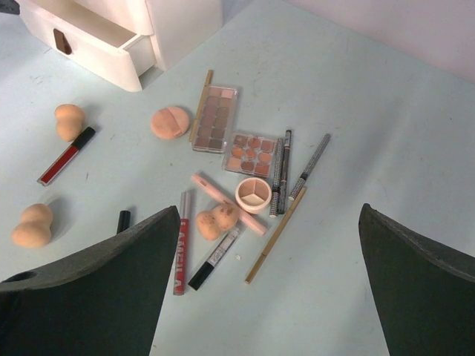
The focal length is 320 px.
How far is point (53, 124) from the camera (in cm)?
48.4
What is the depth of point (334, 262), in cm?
41.1
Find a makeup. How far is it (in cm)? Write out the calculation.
Location: (77, 144)
Opposite edges: (42, 183), (92, 128)
Apparent span = √((92 - 42)² + (183 - 128)²) = 74 px
True span ≈ 10.3 cm
Distance from the camera = focal length × true span / apparent span = 320 × 10.3 / 74 = 44.5 cm
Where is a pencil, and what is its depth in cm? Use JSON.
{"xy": [300, 196], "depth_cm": 45.0}
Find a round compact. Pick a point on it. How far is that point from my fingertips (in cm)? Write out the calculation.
Where the fingertips would meet: pixel (267, 214), depth ≈ 14.9 cm
Round compact: pixel (251, 189), depth ≈ 43.9 cm
Forward = object depth - fingertip depth = 43.9 - 14.9 = 29.0 cm
Right of the fingertips ≈ -2.5 cm
Down from the fingertips ≈ -0.2 cm
Total distance = √(forward² + right² + down²) = √(29.0² + (-2.5)² + (-0.2)²) = 29.1 cm
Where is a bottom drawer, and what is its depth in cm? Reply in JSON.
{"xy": [112, 51], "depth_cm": 46.6}
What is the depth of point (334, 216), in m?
0.44
